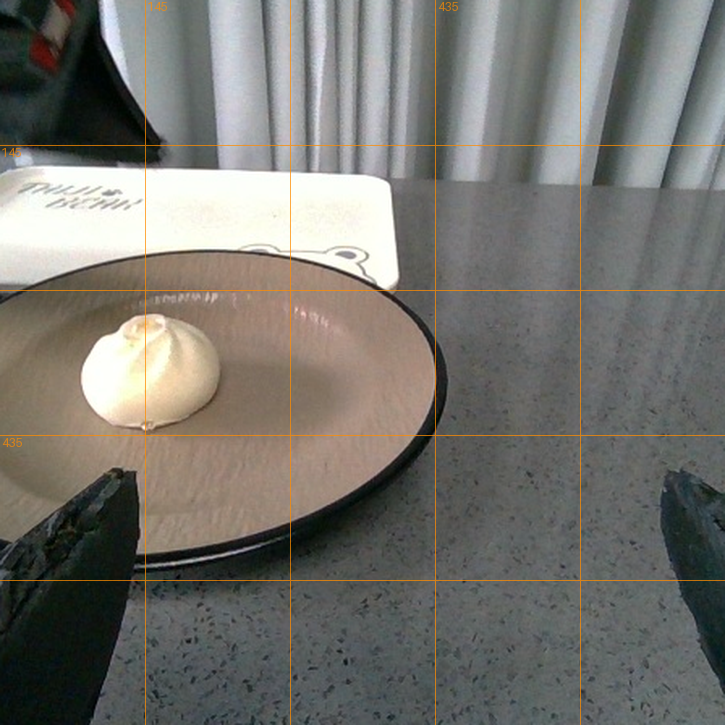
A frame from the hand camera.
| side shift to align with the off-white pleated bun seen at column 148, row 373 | 8.4 centimetres to the left |
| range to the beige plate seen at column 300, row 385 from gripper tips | 20.6 centimetres |
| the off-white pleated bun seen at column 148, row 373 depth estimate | 26.4 centimetres |
